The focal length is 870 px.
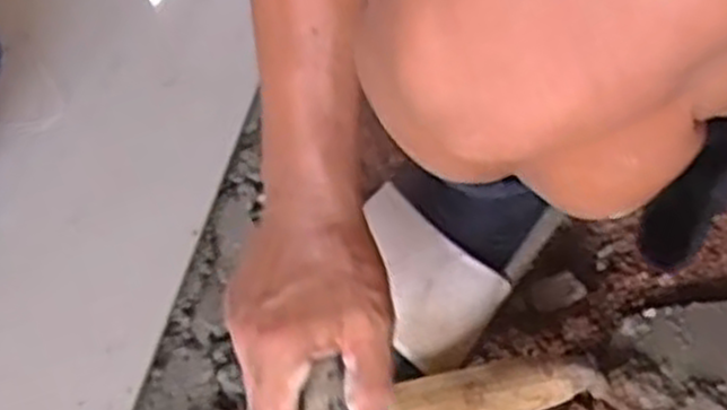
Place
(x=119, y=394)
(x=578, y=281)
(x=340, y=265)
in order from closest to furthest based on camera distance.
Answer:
(x=340, y=265) → (x=119, y=394) → (x=578, y=281)

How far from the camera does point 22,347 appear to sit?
1.719ft

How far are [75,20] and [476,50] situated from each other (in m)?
0.511

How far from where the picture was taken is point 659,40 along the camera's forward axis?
0.658 feet

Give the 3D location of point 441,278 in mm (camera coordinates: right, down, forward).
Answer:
(47, 44, 523)

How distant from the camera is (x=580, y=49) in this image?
0.205 metres

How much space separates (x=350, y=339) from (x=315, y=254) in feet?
0.140

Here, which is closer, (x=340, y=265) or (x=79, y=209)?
(x=340, y=265)

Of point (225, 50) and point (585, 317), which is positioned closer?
point (585, 317)

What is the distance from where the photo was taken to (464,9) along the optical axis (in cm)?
21.1

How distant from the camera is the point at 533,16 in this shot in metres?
0.204

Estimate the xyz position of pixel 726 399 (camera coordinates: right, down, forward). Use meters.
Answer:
(0.223, 0.119, 0.538)

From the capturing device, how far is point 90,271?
55.8cm

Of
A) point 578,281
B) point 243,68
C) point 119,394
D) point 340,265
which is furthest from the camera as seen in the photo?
point 243,68

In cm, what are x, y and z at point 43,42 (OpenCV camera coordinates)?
(-23.6, -12.0, 64.1)

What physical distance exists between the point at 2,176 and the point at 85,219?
0.203ft

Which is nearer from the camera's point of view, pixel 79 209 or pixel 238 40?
pixel 79 209

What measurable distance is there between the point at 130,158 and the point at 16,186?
0.250 feet

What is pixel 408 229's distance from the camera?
53.8 centimetres

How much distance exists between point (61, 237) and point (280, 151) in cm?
22.6

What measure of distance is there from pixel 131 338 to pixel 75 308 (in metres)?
0.041

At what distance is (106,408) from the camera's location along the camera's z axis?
505 mm

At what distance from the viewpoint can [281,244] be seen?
418mm
